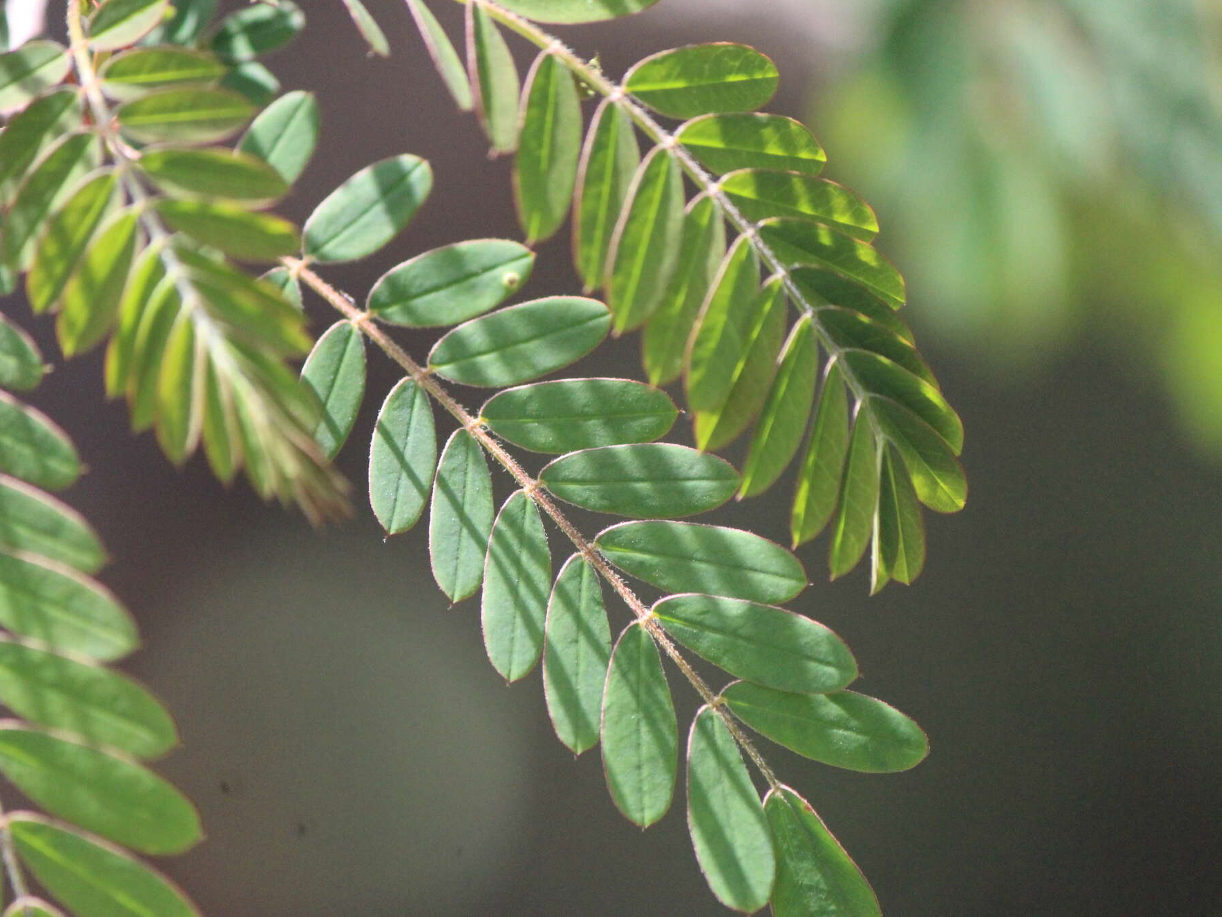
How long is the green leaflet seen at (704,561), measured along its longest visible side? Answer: 2.2 cm
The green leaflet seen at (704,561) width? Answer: 0.7 cm
